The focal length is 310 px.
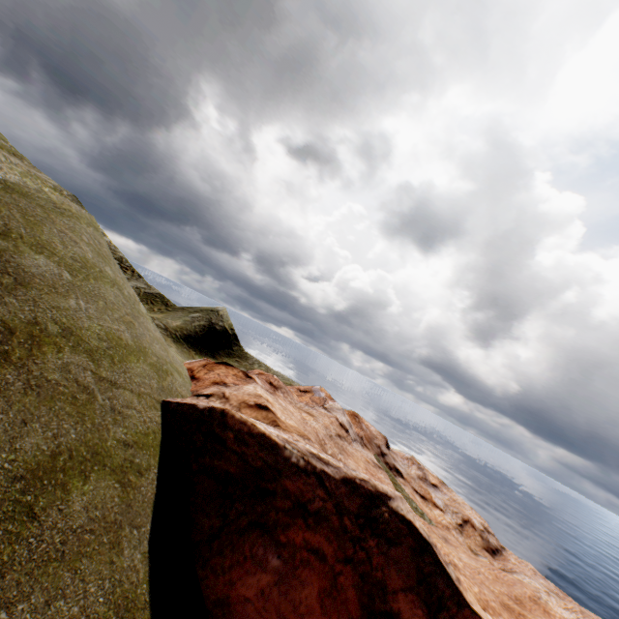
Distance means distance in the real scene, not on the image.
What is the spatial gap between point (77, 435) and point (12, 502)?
191 cm

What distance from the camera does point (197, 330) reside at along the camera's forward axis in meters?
30.8

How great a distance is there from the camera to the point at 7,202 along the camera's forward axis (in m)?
10.6

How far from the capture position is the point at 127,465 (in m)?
9.23

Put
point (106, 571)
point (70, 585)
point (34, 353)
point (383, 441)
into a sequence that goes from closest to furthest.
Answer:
point (70, 585) → point (106, 571) → point (34, 353) → point (383, 441)

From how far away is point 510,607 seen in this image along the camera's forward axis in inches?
728

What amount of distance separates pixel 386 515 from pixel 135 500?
8282 mm

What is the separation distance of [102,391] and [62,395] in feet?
4.07

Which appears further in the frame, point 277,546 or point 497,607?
point 497,607

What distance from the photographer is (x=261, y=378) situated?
1941 centimetres

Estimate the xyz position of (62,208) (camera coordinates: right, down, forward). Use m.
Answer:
(-10.43, -4.27, 13.06)

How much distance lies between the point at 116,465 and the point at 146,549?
2.43 metres

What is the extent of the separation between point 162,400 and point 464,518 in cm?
3242

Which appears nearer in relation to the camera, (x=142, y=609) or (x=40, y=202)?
(x=142, y=609)

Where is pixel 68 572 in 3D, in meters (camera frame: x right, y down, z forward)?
(-5.32, 5.79, 6.82)

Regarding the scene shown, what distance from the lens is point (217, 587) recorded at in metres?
9.62

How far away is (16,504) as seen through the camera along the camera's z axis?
6590 millimetres

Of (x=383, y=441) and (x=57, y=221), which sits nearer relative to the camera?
(x=57, y=221)

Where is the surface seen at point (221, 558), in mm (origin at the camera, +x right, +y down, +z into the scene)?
(-2853, 8028, 9977)

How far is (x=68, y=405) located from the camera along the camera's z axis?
332 inches

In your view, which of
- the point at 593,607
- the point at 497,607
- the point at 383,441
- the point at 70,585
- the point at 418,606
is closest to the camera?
the point at 70,585

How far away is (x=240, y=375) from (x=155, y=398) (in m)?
6.38

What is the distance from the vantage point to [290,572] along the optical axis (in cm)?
1006
